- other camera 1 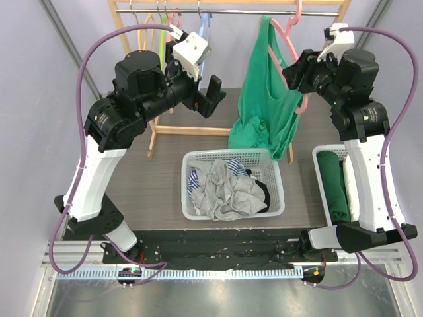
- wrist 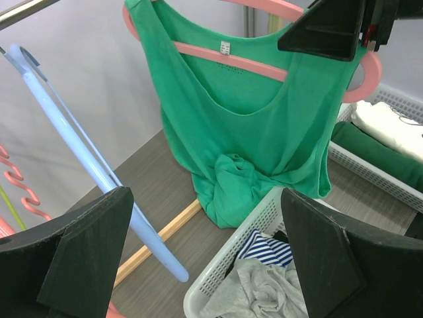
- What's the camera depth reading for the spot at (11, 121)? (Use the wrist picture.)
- approximately 51.6 cm
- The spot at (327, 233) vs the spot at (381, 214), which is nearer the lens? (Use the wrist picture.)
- the spot at (327, 233)
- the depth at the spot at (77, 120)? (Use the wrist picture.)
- approximately 62.1 cm
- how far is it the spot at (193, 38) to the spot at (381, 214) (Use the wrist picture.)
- approximately 58.7 cm
